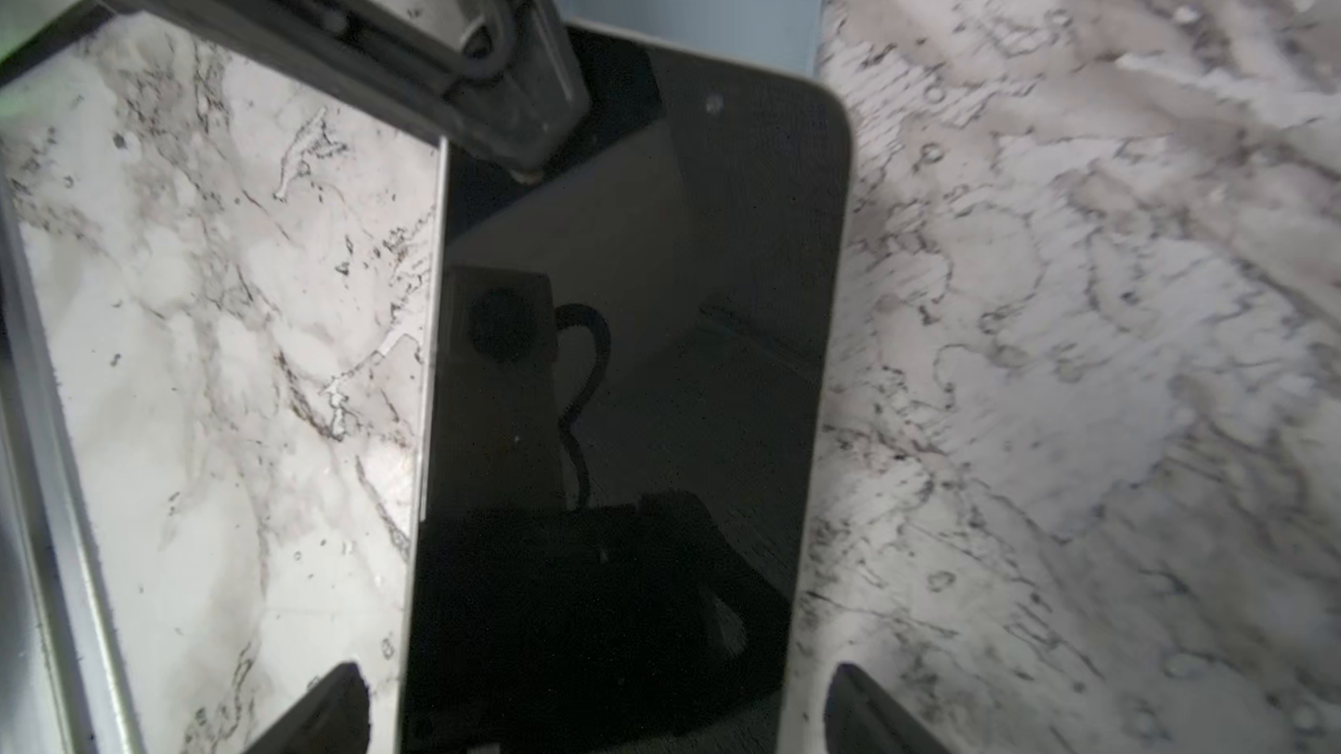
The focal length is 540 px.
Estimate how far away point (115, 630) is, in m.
0.148
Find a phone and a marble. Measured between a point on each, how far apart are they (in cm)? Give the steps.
Phone: at (586, 668), depth ≈ 10.3 cm
Marble: at (1103, 540), depth ≈ 11.2 cm
Difference across the image ≈ 10.9 cm
Depth difference = 11.2 − 10.3 = 0.9 cm
Distance = √(difference across the image² + depth difference²) = √(10.9² + 0.9²) = 10.9 cm
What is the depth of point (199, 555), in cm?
14.8
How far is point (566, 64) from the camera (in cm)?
8.0
